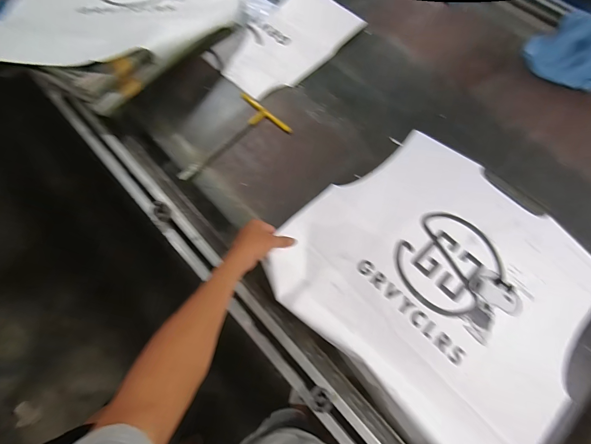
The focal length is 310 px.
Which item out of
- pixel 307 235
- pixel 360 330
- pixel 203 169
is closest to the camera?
pixel 360 330

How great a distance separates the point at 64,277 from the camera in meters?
1.679

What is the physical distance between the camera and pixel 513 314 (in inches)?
24.08

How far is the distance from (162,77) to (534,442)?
1124 millimetres

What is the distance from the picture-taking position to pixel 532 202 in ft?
2.282

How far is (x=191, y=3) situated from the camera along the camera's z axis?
36.26 inches

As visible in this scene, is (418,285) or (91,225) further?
(91,225)

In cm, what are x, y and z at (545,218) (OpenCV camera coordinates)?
(57.0, -0.9, 67.5)

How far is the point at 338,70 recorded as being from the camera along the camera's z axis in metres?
0.861

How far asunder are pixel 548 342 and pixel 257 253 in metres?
0.590

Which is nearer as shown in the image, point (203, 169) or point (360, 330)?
point (360, 330)

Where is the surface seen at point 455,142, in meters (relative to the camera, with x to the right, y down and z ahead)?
(0.418, -0.207, 0.784)

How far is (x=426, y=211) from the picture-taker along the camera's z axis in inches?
27.31

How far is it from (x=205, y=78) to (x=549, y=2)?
1048 mm

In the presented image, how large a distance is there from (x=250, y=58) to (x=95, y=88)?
399 mm

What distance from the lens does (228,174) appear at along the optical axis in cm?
77.9

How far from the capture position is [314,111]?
0.823 m

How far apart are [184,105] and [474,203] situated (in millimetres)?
769

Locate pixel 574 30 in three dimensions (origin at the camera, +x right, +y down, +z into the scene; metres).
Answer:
(0.791, -0.543, 0.825)

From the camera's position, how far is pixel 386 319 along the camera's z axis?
2.037 feet

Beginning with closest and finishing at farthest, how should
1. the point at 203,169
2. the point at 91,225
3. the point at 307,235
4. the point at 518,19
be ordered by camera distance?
the point at 307,235 → the point at 203,169 → the point at 518,19 → the point at 91,225

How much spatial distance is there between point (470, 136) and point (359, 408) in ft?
2.262

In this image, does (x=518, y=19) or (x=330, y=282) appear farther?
(x=518, y=19)
